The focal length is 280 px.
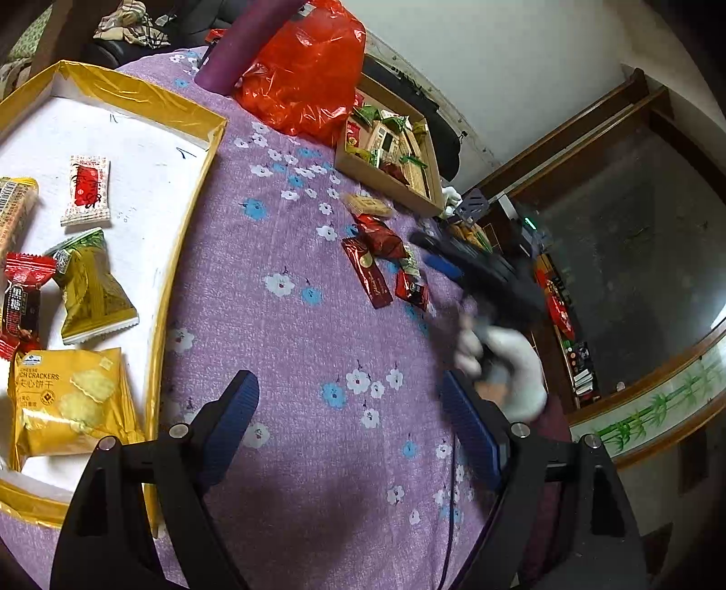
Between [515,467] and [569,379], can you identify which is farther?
[569,379]

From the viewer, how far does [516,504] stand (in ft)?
0.14

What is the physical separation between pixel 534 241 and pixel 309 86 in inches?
13.63

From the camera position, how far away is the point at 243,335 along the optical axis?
184 millimetres

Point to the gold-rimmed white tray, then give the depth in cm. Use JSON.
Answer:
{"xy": [200, 150], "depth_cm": 21.9}

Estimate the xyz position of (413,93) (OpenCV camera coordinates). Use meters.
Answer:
(0.365, -1.171, 1.258)

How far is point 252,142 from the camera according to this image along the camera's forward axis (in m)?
0.28

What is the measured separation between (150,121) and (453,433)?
1.554 feet

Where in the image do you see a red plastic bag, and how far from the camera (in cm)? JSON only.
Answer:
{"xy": [304, 77], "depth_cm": 29.2}

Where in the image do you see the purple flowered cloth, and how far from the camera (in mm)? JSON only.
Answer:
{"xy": [318, 318], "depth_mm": 238}

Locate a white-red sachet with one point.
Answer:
(86, 191)

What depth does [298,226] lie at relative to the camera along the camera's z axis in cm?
27.3

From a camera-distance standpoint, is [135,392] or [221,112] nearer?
[135,392]

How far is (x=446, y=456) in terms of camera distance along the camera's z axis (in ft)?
0.87

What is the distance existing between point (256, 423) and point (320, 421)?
5.1 cm

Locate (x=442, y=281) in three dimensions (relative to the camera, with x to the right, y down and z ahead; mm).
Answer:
(149, -27, 433)

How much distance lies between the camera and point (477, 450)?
73 millimetres

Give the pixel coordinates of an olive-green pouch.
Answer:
(91, 291)

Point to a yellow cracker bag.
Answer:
[68, 400]

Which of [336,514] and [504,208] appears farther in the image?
[504,208]

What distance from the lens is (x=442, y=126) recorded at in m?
1.35

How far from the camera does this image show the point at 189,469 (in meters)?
0.06

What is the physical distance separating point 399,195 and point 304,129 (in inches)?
7.09
